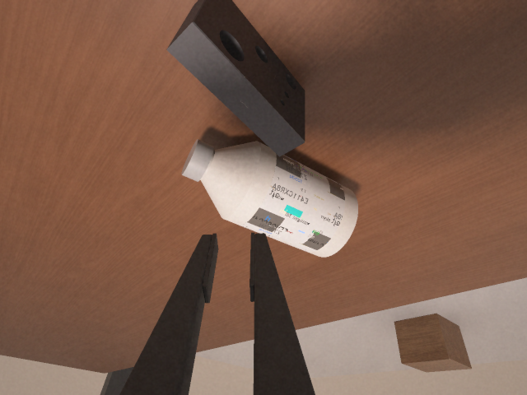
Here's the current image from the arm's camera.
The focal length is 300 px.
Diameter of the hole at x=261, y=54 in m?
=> 0.011
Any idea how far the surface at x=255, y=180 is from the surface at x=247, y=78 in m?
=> 0.078
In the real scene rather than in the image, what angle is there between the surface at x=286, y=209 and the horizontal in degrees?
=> 38
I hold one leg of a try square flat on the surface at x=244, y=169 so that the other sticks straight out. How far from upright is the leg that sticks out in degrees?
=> 69
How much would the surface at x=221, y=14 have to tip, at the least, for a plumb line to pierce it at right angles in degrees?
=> 90
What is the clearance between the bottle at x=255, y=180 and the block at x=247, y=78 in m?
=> 0.024
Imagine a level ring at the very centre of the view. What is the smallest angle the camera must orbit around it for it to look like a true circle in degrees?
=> 51
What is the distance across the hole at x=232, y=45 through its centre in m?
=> 0.017
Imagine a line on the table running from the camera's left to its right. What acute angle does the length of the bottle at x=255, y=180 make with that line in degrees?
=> 31
